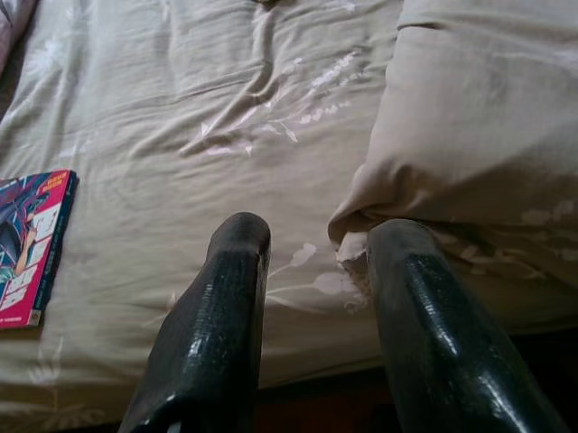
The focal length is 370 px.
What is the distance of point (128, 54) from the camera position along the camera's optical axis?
22.56 inches

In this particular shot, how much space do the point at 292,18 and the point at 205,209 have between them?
0.323 meters

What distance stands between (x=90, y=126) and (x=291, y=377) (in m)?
0.449

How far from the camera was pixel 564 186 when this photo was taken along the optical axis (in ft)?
0.828

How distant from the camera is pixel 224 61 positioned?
0.524 meters

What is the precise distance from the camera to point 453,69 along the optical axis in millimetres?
296

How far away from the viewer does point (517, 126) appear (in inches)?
10.29

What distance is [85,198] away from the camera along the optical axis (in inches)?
18.64

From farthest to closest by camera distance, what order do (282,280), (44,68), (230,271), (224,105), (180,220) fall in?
(44,68)
(224,105)
(180,220)
(282,280)
(230,271)

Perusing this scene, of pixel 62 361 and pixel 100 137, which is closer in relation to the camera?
pixel 62 361

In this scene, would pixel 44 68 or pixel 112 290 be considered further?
pixel 44 68

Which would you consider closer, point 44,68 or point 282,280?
point 282,280

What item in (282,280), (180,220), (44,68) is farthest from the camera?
(44,68)

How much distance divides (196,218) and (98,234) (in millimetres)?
131

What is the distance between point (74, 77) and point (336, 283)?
536 mm

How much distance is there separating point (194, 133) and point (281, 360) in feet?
1.006

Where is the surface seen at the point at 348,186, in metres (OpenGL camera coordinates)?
(0.063, 0.032, -0.401)

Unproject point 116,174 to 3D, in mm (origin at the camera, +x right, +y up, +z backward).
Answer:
(-233, 54, -479)

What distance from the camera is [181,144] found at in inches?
18.75

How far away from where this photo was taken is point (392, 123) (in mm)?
300

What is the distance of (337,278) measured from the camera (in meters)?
0.361

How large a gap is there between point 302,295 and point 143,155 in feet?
0.954

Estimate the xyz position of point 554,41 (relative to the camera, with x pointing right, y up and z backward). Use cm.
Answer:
(20.9, 13.8, -28.2)
